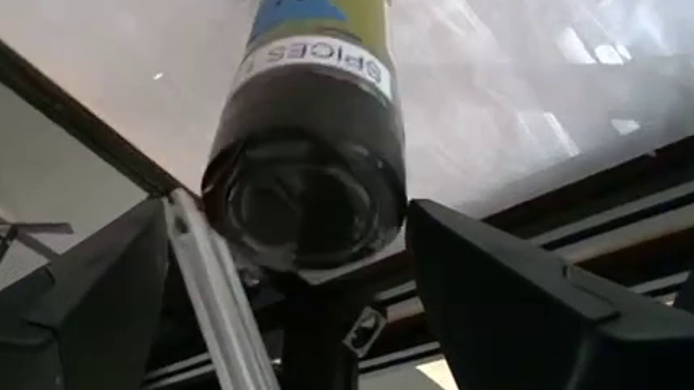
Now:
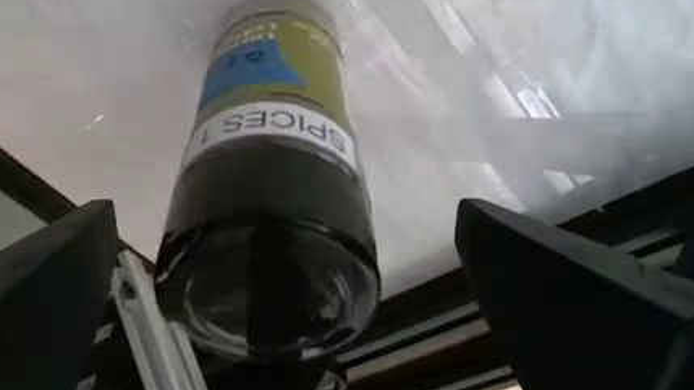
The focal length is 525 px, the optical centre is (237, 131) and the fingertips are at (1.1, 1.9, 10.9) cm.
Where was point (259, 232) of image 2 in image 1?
[294, 147]
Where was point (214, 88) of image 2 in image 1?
[261, 25]
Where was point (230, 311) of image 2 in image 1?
[270, 221]
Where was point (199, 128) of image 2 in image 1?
[246, 61]
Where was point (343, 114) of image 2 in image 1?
[384, 49]
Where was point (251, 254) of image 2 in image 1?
[287, 168]
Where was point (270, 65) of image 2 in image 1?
[315, 3]
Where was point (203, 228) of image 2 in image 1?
[243, 143]
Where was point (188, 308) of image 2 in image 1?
[231, 217]
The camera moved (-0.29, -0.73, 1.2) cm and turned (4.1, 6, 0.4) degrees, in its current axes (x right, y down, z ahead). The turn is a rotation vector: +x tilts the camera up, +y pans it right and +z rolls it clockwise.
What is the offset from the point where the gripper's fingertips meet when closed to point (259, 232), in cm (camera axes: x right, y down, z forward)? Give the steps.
In image 1: (294, 147)
Lens distortion: small
Corrected for the turn = (294, 147) rotated by (-4.1, -6, -0.4) degrees = (239, 184)
Shift in y = 184 − 232 = -48 px
Pixels from centre = 184 − 131 = 53 px
Depth = (focal length × move down − pixels from centre × move ahead) / shift = (525 × (-0.73) − 53 × 1.2) / (-48) = (-383.25 − 63.6) / (-48) = -446.85 / (-48) = 9.3 cm
Right of the camera = (x − centre x) × depth / focal length = (259 − 237) × 9.3 / 525 = 0.4 cm
Down from the camera = (y − centre y) × depth / focal length = (232 − 131) × 9.3 / 525 = 1.8 cm
From the fingertips = (right, down, depth) − fingertips = (0.4, 1.8, 9.3) − (1.1, 1.9, 10.9) = (-0.7, -0.1, -1.6) cm
Is that point where the fingertips would close? yes
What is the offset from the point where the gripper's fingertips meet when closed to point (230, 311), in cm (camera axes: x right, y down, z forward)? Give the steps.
In image 1: (270, 221)
Lens distortion: small
Corrected for the turn = (270, 221) rotated by (-4.1, -6, -0.4) degrees = (216, 260)
Shift in y = 260 − 311 = -51 px
Pixels from centre = 260 − 131 = 129 px
Depth = (focal length × move down − pixels from centre × move ahead) / shift = (525 × (-0.73) − 129 × 1.2) / (-51) = (-383.25 − 154.8) / (-51) = -538.05 / (-51) = 10.5 cm
Right of the camera = (x − centre x) × depth / focal length = (230 − 237) × 10.5 / 525 = -0.1 cm
Down from the camera = (y − centre y) × depth / focal length = (311 − 131) × 10.5 / 525 = 3.6 cm
From the fingertips = (right, down, depth) − fingertips = (-0.1, 3.6, 10.5) − (1.1, 1.9, 10.9) = (-1.2, 1.7, -0.4) cm
Is that point where the fingertips would close? maybe
